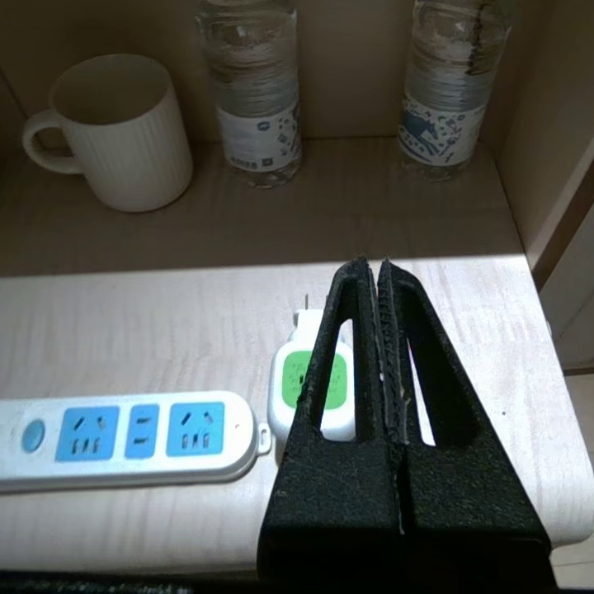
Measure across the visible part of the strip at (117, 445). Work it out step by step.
Physical span: about 5.7 cm
Endpoints: (115, 396), (119, 486)
Apparent span = sqrt((119 - 115)^2 + (486 - 396)^2) = 90 px
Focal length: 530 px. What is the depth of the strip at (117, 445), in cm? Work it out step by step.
Distance from the camera = focal length * physical span / apparent span = 530 * 5.7 / 90 = 33.6 cm
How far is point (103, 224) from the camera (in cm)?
46.0
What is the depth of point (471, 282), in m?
0.43
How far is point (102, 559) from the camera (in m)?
0.34
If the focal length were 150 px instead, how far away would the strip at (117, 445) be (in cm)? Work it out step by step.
Distance from the camera = focal length * physical span / apparent span = 150 * 5.7 / 90 = 9.5 cm
